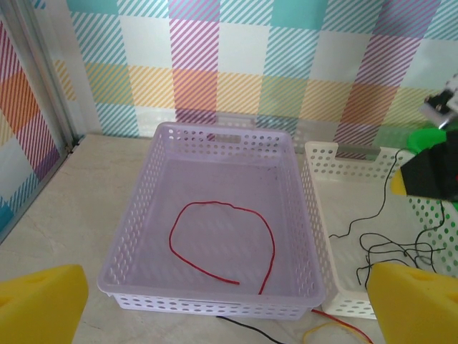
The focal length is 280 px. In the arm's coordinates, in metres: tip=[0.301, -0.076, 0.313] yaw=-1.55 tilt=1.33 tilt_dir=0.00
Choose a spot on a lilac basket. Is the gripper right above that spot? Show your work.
Lilac basket: at (143, 208)
Spot straight below the gripper: below the picture
Gap right in the picture ~ -0.111 m
Gap up in the picture ~ 0.261 m
Picture right, in the arm's axes = (cos(yaw), sin(yaw)) = (cos(-1.55), sin(-1.55)) = (0.021, -1.000)
Picture up, in the arm's axes = (-sin(yaw), cos(yaw)) = (1.000, 0.021)
Move = gap right * picture right + gap up * picture up = -0.111 * (0.021, -1.000) + 0.261 * (1.000, 0.021) = (0.259, 0.116) m
Target = tip + move = (0.301, -0.076) + (0.259, 0.116) = (0.560, 0.040) m
Length of the move = sqrt(0.259**2 + 0.116**2) = 0.284 m
Lined up (within 0.02 m)? 0.284 >= 0.02, so no
